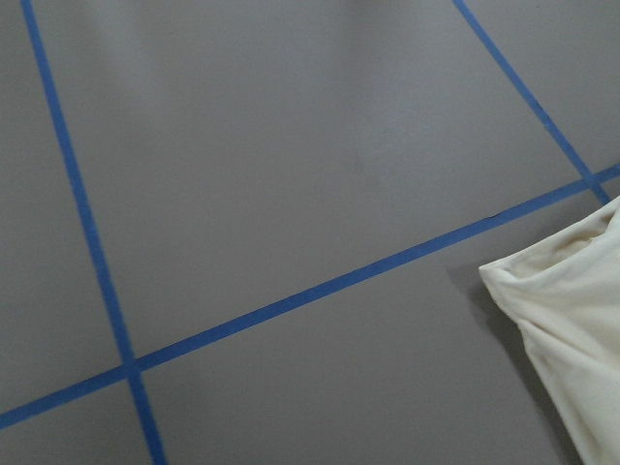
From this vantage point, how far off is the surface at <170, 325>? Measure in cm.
about 33.0 centimetres
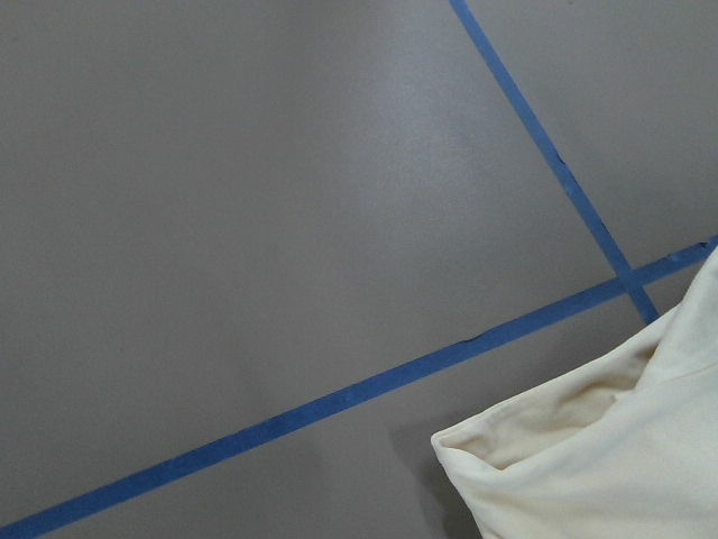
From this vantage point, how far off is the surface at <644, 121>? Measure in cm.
about 32.2 centimetres
